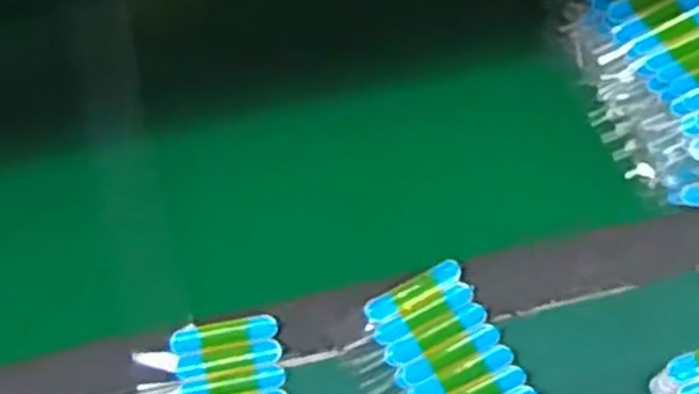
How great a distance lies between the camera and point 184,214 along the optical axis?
558 mm

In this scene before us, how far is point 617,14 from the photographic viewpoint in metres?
0.60

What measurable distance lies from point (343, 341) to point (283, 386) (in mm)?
45

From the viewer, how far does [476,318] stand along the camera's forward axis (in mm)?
522

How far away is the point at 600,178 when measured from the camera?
0.58 meters

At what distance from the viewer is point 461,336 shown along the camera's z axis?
1.700 feet

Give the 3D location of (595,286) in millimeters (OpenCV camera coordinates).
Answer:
(156, 56, 538)

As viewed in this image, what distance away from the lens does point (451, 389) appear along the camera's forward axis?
0.51 metres

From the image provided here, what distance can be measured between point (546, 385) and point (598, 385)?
0.03 metres

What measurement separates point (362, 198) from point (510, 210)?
0.328ft

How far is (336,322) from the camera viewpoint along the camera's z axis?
536 mm

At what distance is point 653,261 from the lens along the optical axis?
1.790 ft

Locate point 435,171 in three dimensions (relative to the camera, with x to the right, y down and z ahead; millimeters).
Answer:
(59, -16, 589)

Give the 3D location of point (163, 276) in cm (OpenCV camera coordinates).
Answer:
(-11.5, 5.1, 55.6)

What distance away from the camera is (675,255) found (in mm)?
546
